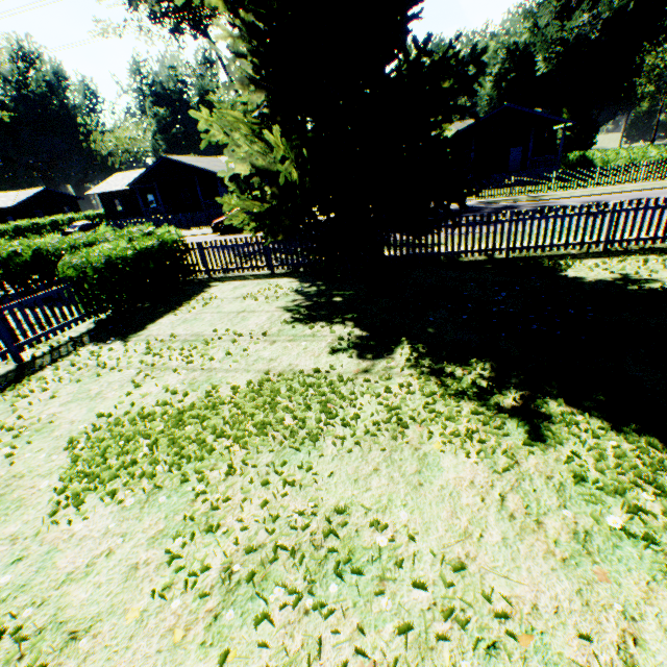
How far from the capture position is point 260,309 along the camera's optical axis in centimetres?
848

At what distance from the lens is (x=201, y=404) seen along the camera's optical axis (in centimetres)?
488

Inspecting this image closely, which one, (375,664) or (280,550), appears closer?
(375,664)

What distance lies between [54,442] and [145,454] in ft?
5.28

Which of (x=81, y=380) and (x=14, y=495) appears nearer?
(x=14, y=495)

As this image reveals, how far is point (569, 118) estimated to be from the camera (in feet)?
161

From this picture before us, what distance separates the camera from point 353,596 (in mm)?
2465

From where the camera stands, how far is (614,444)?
3.32 metres

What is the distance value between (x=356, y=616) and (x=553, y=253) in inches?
416

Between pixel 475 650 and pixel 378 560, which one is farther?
pixel 378 560

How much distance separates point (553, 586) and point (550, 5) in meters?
57.4

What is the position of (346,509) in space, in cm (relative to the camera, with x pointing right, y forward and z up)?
(12, 304, -160)

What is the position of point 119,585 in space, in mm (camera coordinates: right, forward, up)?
(-1762, 2744, -2071)

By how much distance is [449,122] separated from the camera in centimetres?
697

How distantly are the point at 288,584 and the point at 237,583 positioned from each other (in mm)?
417

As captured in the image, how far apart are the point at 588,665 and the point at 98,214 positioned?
2738 inches

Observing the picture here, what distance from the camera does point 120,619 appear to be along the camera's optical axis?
2516 mm

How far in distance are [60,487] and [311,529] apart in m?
3.02

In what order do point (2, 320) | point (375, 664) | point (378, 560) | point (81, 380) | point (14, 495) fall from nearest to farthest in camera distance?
point (375, 664) → point (378, 560) → point (14, 495) → point (81, 380) → point (2, 320)

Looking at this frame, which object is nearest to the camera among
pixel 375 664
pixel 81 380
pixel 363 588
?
pixel 375 664

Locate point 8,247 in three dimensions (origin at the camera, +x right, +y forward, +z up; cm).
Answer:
(-1170, 1202, 310)

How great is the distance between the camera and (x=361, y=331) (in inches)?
257

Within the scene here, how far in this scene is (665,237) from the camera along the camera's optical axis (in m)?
8.97
